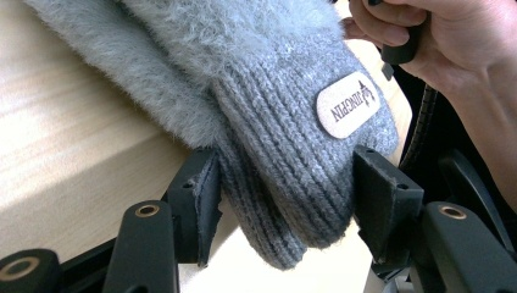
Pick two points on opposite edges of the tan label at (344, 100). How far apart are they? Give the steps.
Physical size ≈ 1.8 cm
Endpoints: (333, 83), (360, 125)
Size in the image = √((360 - 333)² + (125 - 83)²) = 50 px
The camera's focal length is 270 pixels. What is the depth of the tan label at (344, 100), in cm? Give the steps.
Distance = focal length · physical size / size in the image = 270 · 1.8 / 50 = 9.7 cm
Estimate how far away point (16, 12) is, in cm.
11.1
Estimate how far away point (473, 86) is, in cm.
19.2
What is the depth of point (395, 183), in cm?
7.0
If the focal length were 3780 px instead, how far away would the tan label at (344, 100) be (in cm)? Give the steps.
Distance = focal length · physical size / size in the image = 3780 · 1.8 / 50 = 136.1 cm
